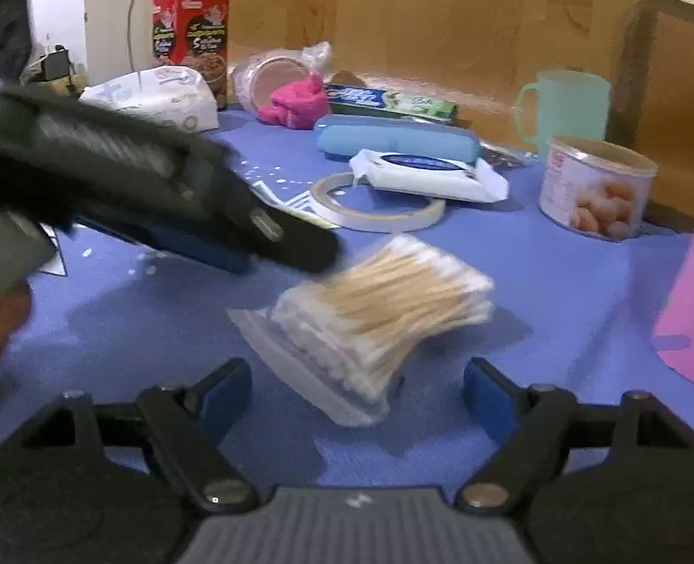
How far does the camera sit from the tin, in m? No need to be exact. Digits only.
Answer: 0.24
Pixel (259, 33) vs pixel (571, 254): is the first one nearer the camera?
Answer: No.
